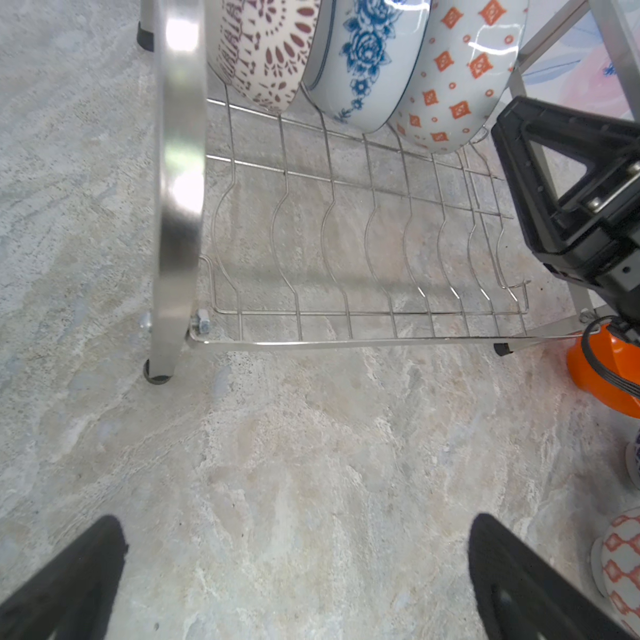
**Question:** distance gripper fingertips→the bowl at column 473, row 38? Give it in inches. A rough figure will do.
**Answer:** 10 inches

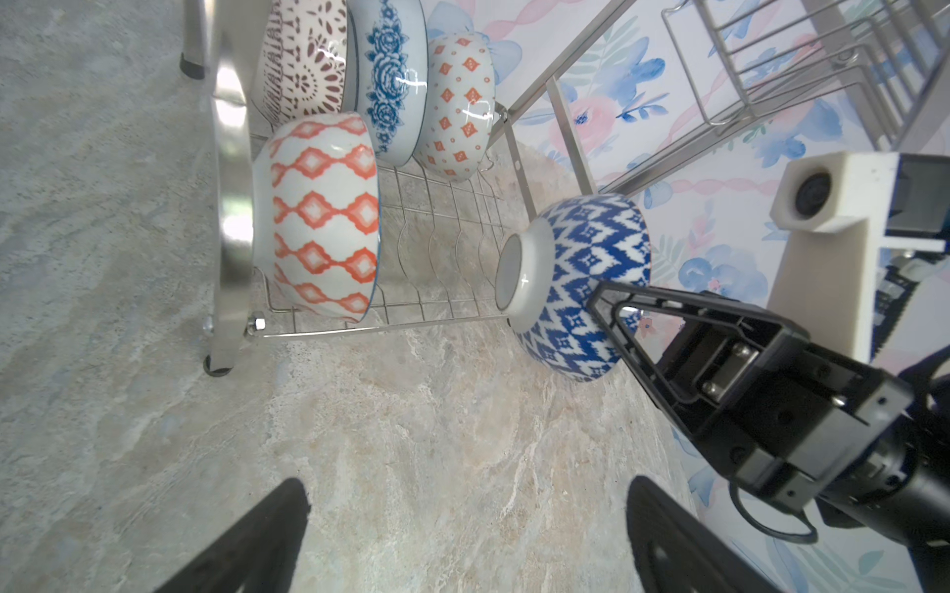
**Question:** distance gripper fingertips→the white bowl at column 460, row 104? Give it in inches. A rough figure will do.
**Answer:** 10 inches

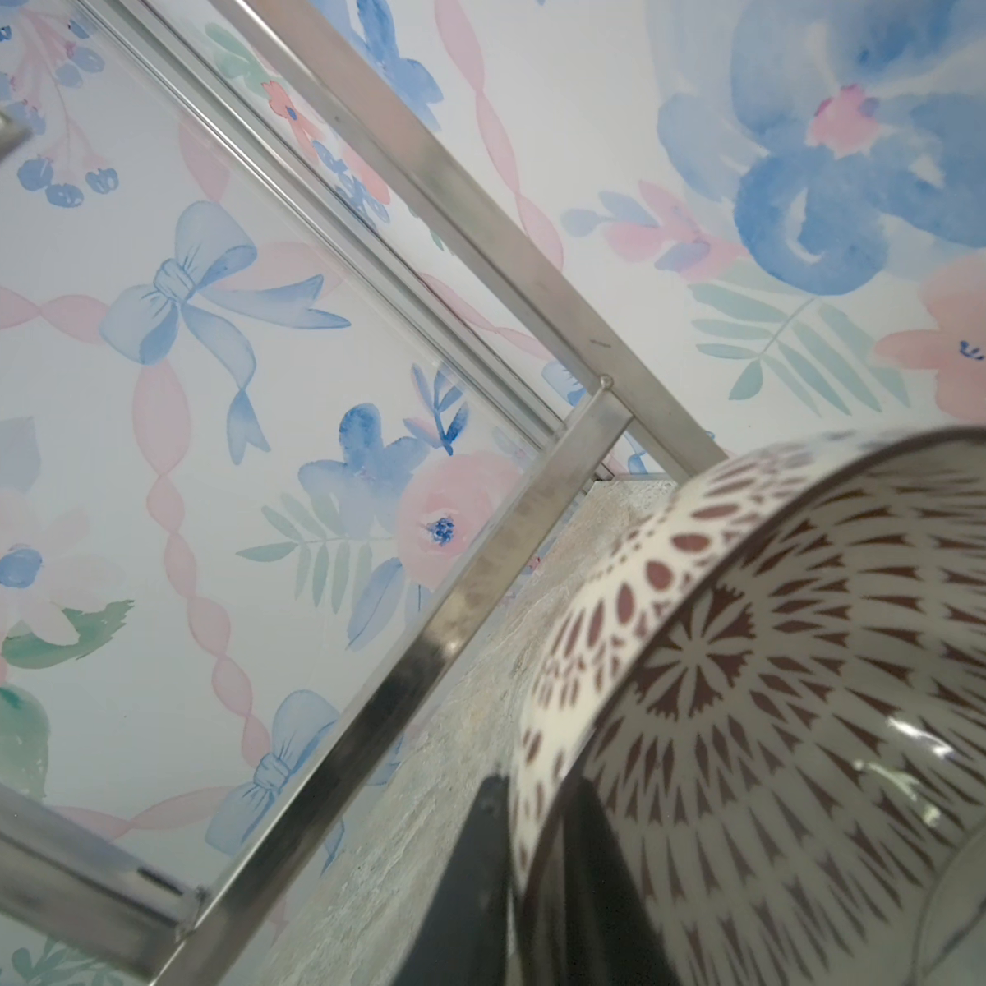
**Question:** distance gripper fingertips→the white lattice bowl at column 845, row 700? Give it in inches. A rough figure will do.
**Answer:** 3 inches

